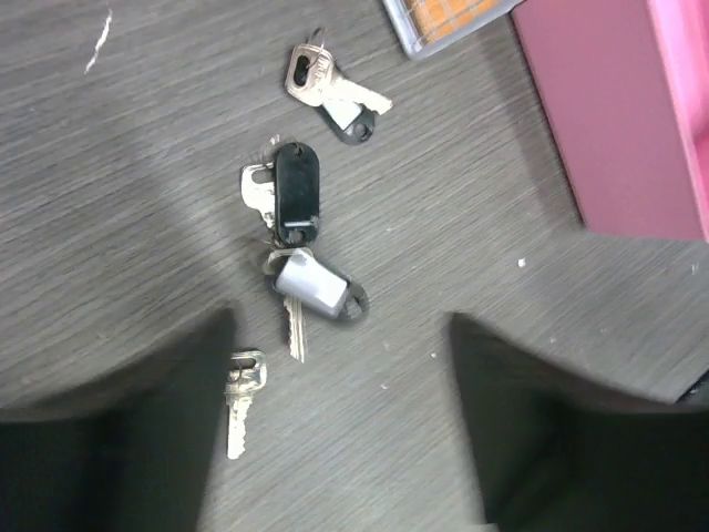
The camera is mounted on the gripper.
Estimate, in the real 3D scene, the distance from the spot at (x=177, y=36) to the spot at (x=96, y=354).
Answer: 5 in
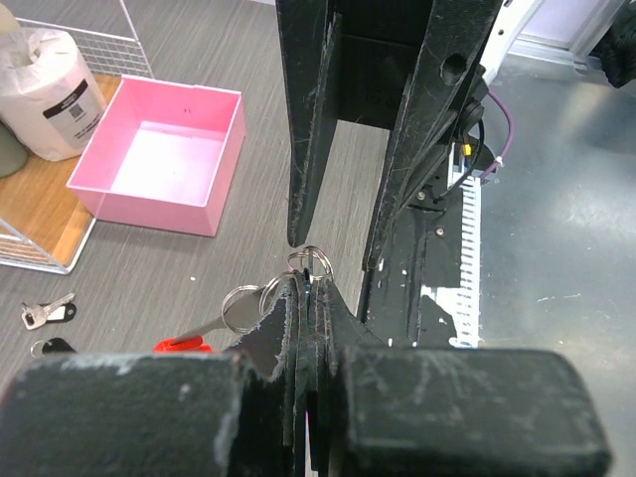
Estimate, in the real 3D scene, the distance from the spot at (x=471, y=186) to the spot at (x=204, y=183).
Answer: 14 in
